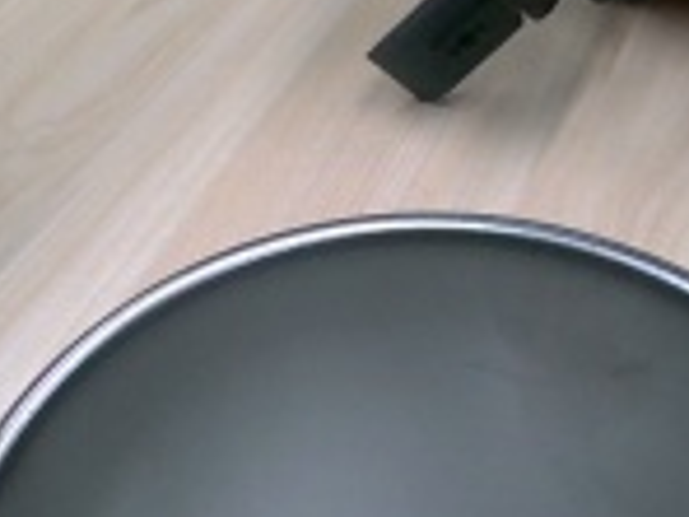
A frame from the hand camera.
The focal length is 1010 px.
- How far back from the lens is the spot at pixel column 328, row 100? Round it. Write numbers in words.
- Thirty-one centimetres.
- How far back from the lens is the spot at pixel column 533, row 183? Round it. Write numbers in words.
- Twenty-eight centimetres.
- Depth of the spot at pixel column 193, row 2 from the viewer? Round it. Write numbers in words.
- Thirty-six centimetres.
- At what distance from the camera does the spot at pixel column 579, row 160 appear? Round it. Write numbers in words.
- Twenty-eight centimetres.
- Need to know if the spot at pixel column 155, row 114 is further from the camera than the spot at pixel column 86, row 314.
- Yes.
- Give me the depth of the spot at pixel column 421, row 174. Round it. Write numbers in words.
- Twenty-eight centimetres.
- The spot at pixel column 193, row 2 to the spot at pixel column 155, row 114, how far? Round it. Write numbers in words.
- Seven centimetres.
